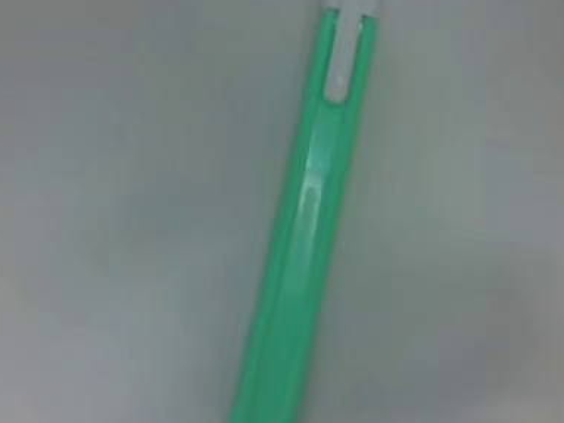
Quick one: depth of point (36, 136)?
~231 mm.
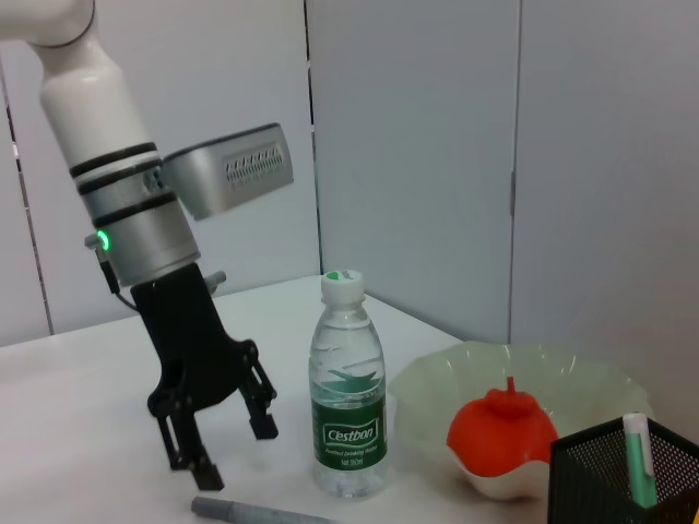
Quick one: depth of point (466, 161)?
~747 mm.
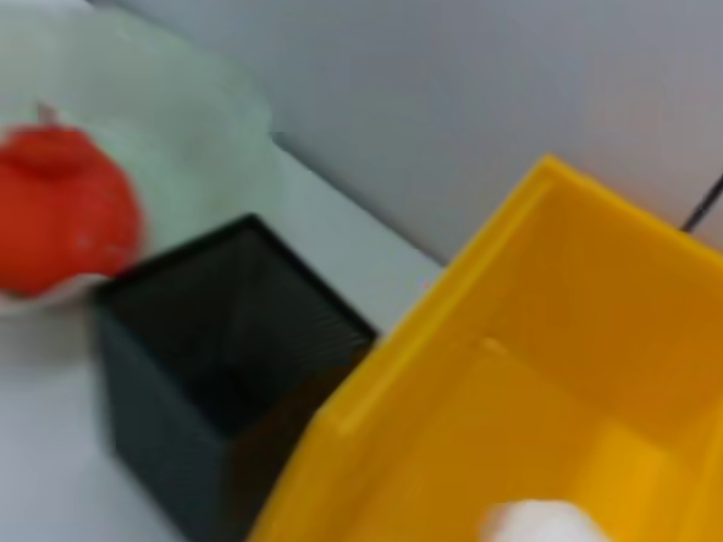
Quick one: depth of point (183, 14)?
~490 mm.
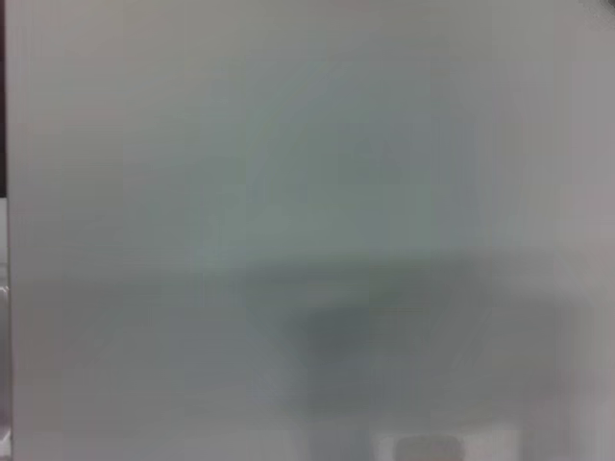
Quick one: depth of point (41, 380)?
~190 mm.
